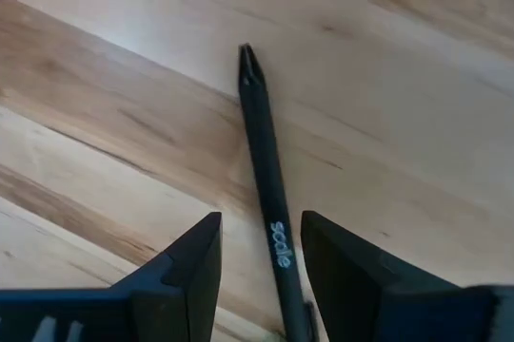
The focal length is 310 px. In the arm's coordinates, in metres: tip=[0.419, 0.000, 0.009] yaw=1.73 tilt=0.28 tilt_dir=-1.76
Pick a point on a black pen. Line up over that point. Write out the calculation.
Black pen: pixel (266, 205)
Where the gripper would land: (267, 218)
Offset right in the image ≈ 0.000 m
Offset up in the image ≈ 0.004 m
Image right, in the arm's axes = (cos(yaw), sin(yaw)) = (cos(1.73), sin(1.73)) = (-0.159, 0.987)
Image up, in the arm's axes = (-sin(yaw), cos(yaw)) = (-0.987, -0.159)
Move = offset right × image right + offset up × image up = 0.000 × (-0.159, 0.987) + 0.004 × (-0.987, -0.159) = (-0.004, -0.001) m
Target = tip + move = (0.419, 0.000) + (-0.004, -0.001) = (0.415, -0.001) m
Distance to move = √((-0.004)² + (-0.001)²) = 0.004 m
Lined up before moving (within 0.02 m)? 0.004 < 0.02, so yes
